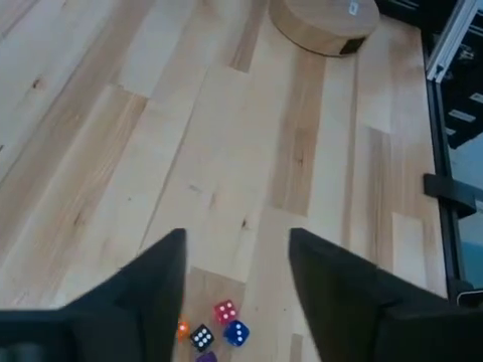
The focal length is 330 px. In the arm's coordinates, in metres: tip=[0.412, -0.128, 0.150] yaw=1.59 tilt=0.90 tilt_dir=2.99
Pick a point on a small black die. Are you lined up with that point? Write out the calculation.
Small black die: pixel (202, 337)
Where the gripper would land if lowered straight down: (184, 314)
Gap right in the picture: about 0.012 m
Gap up in the picture: about -0.016 m
Picture right, in the arm's axes = (cos(yaw), sin(yaw)) = (cos(1.59), sin(1.59)) = (-0.019, 1.000)
Picture up, in the arm's axes = (-sin(yaw), cos(yaw)) = (-1.000, -0.019)
Move = gap right * picture right + gap up * picture up = 0.012 * (-0.019, 1.000) + (-0.016) * (-1.000, -0.019) = (0.016, 0.012) m
Goal = tip + move = (0.412, -0.128) + (0.016, 0.012) = (0.428, -0.116) m
Length of the move = sqrt(0.016^2 + 0.012^2) = 0.02000 m
Lined up (within 0.02 m)? 0.02000 >= 0.02, so no
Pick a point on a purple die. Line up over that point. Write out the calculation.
Purple die: pixel (235, 332)
Where the gripper would land if lowered straight down: (184, 314)
Gap right in the picture: about 0.036 m
Gap up in the picture: about -0.012 m
Picture right, in the arm's axes = (cos(yaw), sin(yaw)) = (cos(1.59), sin(1.59)) = (-0.019, 1.000)
Picture up, in the arm's axes = (-sin(yaw), cos(yaw)) = (-1.000, -0.019)
Move = gap right * picture right + gap up * picture up = 0.036 * (-0.019, 1.000) + (-0.012) * (-1.000, -0.019) = (0.011, 0.036) m
Goal = tip + move = (0.412, -0.128) + (0.011, 0.036) = (0.423, -0.092) m
Length of the move = sqrt(0.011^2 + 0.036^2) = 0.038 m
Lined up before the move (within 0.02 m)? 0.038 >= 0.02, so no
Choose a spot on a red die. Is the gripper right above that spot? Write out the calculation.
Red die: pixel (224, 308)
Where the gripper would land if lowered straight down: (184, 314)
Gap right in the picture: about 0.027 m
Gap up in the picture: about 0.003 m
Picture right, in the arm's axes = (cos(yaw), sin(yaw)) = (cos(1.59), sin(1.59)) = (-0.019, 1.000)
Picture up, in the arm's axes = (-sin(yaw), cos(yaw)) = (-1.000, -0.019)
Move = gap right * picture right + gap up * picture up = 0.027 * (-0.019, 1.000) + 0.003 * (-1.000, -0.019) = (-0.004, 0.027) m
Goal = tip + move = (0.412, -0.128) + (-0.004, 0.027) = (0.408, -0.101) m
Length of the move = sqrt((-0.004)^2 + 0.027^2) = 0.027 m
Lined up (within 0.02 m)? 0.027 >= 0.02, so no
